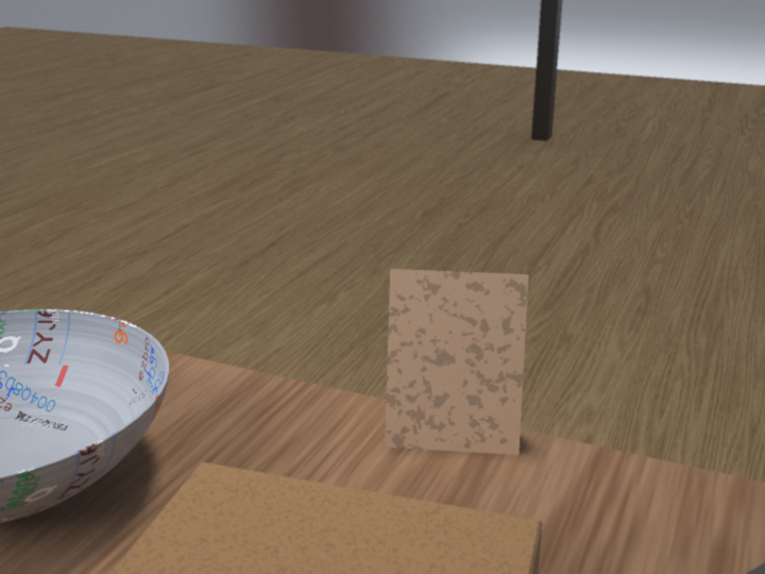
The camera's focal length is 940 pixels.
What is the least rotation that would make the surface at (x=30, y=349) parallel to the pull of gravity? Approximately 35 deg
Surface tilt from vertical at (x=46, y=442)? Approximately 90 deg
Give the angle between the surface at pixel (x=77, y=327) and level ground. Approximately 70 deg
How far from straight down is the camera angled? Approximately 67 deg
